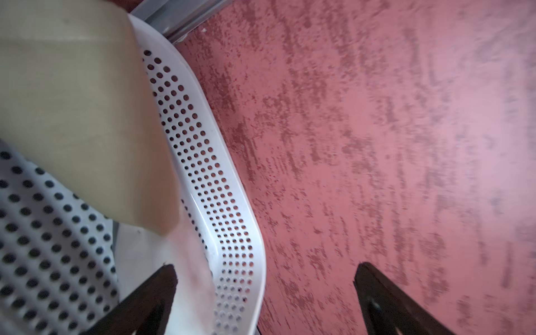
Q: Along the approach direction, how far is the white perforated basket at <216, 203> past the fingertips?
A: approx. 18.0 cm
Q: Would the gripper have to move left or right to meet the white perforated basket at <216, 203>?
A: left
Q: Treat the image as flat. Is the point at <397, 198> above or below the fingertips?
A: above
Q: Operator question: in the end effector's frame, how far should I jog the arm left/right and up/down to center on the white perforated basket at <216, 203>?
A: left by 7.9 cm, down by 9.7 cm
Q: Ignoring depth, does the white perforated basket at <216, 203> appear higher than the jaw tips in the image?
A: yes
